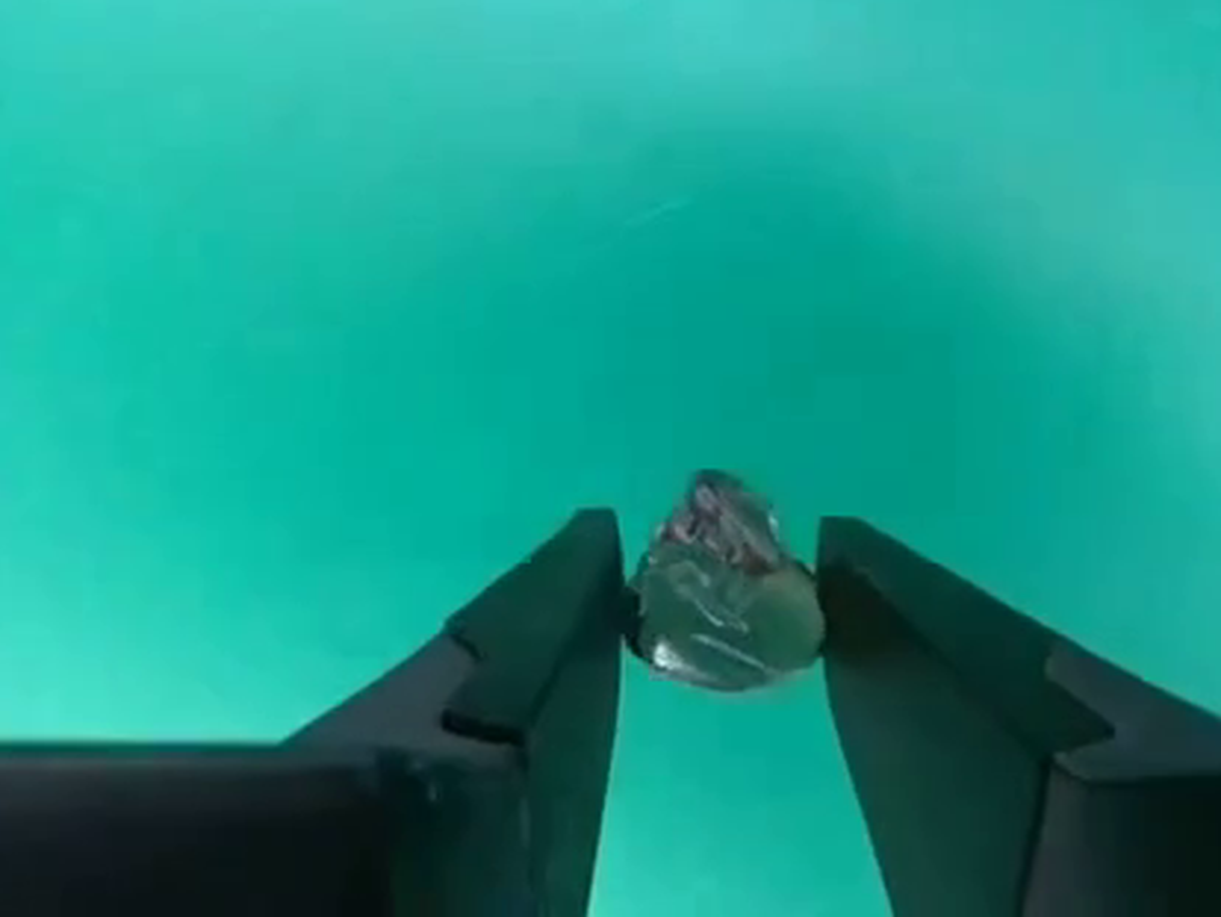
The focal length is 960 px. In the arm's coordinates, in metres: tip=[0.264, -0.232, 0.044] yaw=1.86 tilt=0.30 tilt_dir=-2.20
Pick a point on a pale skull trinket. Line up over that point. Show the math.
Pale skull trinket: at (721, 588)
Where the gripper would land: (727, 557)
Gap right in the image ≈ 0.002 m
Gap up in the image ≈ 0.002 m
Image right, in the arm's axes = (cos(yaw), sin(yaw)) = (cos(1.86), sin(1.86)) = (-0.285, 0.958)
Image up, in the arm's axes = (-sin(yaw), cos(yaw)) = (-0.958, -0.285)
Move = gap right × image right + gap up × image up = 0.002 × (-0.285, 0.958) + 0.002 × (-0.958, -0.285) = (-0.002, 0.001) m
Target = tip + move = (0.264, -0.232) + (-0.002, 0.001) = (0.262, -0.231) m
Distance to move = √((-0.002)² + 0.001²) = 0.002 m
Lined up already (within 0.02 m)? 0.002 < 0.02, so yes
